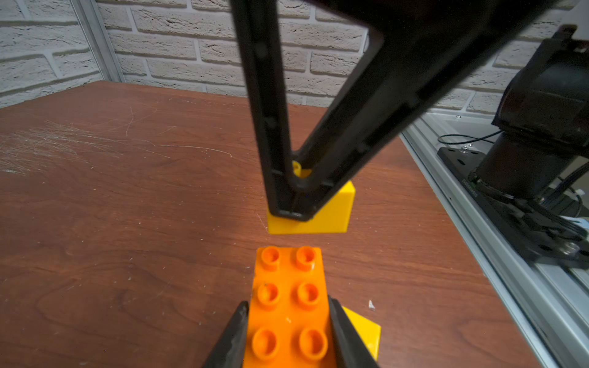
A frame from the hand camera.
Input: What distance separates the spot at pixel (449, 346) from the camera?
Options: 21.5 cm | 13.4 cm
Output: 13.4 cm
Input: Does the orange brick seen at (288, 302) fall at a range of less than 20 cm from the camera?
Options: Yes | No
Output: Yes
Input: What's the difference between how far the spot at pixel (135, 20) is and how far the spot at pixel (415, 167) is from the camera?
Options: 4.2 cm | 15.6 cm | 8.1 cm | 29.9 cm
Output: 15.6 cm
Input: Camera-to-spot at pixel (157, 325) range?
Options: 3.4 cm | 1.8 cm | 13.2 cm | 6.7 cm
Output: 13.2 cm
Input: Given the spot at pixel (514, 110) and the spot at pixel (153, 91), return the one farther from the camera.
Options: the spot at pixel (153, 91) | the spot at pixel (514, 110)
Output: the spot at pixel (153, 91)
Input: Measure how far the orange brick seen at (288, 302) and the spot at pixel (515, 170) are from each other.
Options: 30.0 cm | 42.7 cm
Output: 30.0 cm
Input: How far away does the spot at pixel (515, 170) sit from the point where this was shot?
Options: 23.3 cm | 5.7 cm | 2.8 cm | 11.5 cm
Output: 23.3 cm
